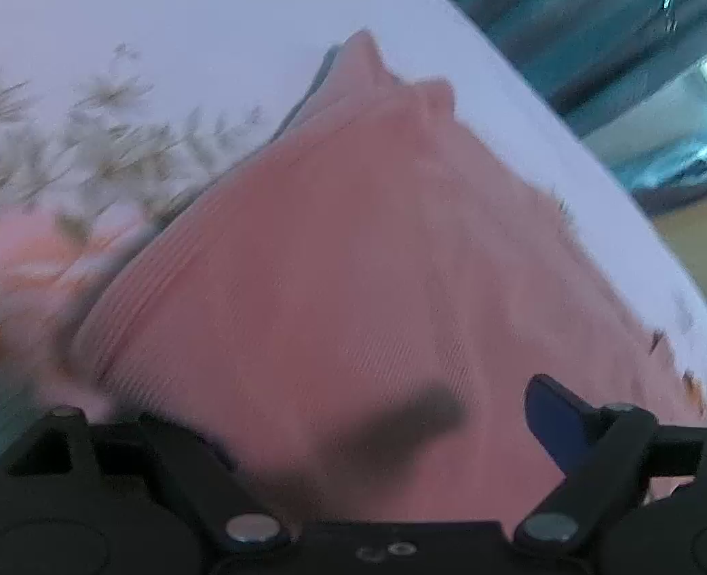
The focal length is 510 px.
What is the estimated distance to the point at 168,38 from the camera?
0.528 ft

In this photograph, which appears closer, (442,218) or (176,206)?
(176,206)

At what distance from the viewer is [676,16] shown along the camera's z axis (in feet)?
3.025

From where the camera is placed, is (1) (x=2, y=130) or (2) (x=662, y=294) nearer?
(1) (x=2, y=130)

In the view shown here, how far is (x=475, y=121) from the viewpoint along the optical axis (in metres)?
0.304

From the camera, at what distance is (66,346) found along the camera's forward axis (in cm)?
10.0

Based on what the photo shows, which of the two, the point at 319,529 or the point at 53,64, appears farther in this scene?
the point at 53,64

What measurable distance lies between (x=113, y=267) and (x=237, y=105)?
0.272ft

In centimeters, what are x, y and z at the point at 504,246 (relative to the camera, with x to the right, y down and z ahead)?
(7.0, -1.9, 22.8)

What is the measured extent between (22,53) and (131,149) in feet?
0.162

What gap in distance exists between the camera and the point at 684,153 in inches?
46.35

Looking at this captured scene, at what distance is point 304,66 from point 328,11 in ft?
0.226

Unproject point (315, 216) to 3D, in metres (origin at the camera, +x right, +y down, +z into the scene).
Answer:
(-0.012, -0.022, 0.160)

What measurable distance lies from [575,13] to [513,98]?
937 millimetres

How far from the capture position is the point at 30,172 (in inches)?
4.24

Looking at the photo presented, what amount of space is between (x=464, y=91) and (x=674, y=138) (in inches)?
50.45

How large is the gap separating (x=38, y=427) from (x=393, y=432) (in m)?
0.098

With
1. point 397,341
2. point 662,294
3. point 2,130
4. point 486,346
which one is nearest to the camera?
point 2,130

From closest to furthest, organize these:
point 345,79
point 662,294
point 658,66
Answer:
point 345,79 < point 662,294 < point 658,66

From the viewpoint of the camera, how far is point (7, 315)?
0.301 feet

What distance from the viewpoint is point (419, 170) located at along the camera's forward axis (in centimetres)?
21.0

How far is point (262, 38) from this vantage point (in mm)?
198

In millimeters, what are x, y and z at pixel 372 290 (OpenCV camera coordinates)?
(6, 1, 163)
